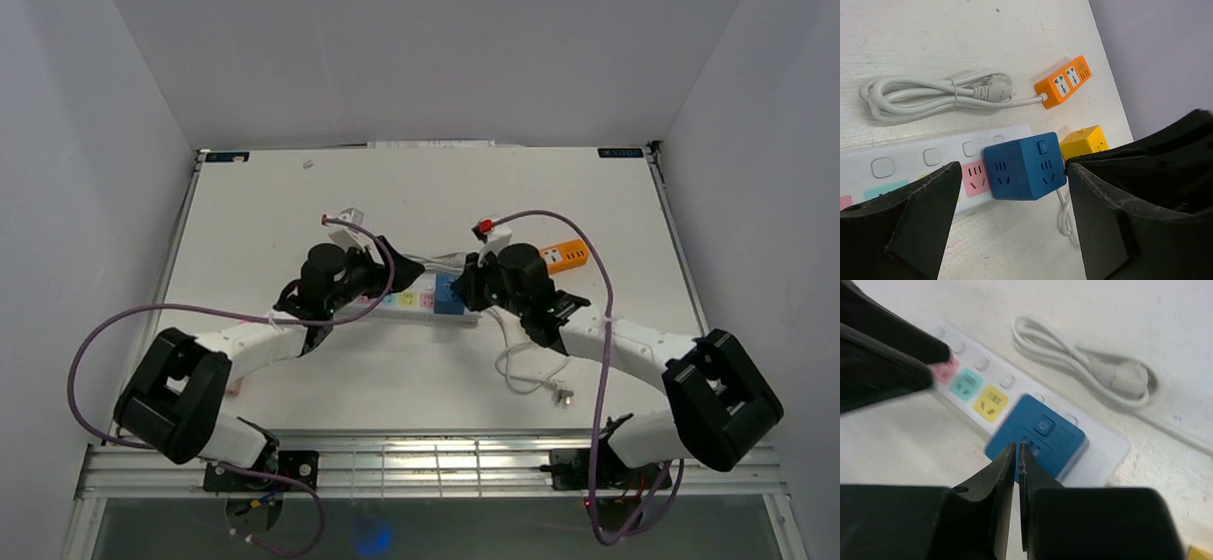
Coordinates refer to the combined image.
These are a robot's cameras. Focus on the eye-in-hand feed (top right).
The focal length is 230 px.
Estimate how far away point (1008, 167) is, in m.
0.22
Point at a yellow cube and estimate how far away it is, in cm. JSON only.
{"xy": [1084, 141], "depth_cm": 36.3}
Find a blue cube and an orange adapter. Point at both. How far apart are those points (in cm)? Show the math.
Blue cube: at (1023, 166), depth ≈ 21.1 cm
Orange adapter: at (1062, 82), depth ≈ 39.5 cm
Offset across the image ≈ 14.2 cm
Depth offset = 39.5 − 21.1 = 18.4 cm
Distance = √(offset across the image² + depth offset²) = √(14.2² + 18.4²) = 23.2 cm
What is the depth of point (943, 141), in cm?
22.5
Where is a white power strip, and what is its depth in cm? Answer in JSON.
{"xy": [898, 169], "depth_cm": 19.2}
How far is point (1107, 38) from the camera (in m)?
0.67
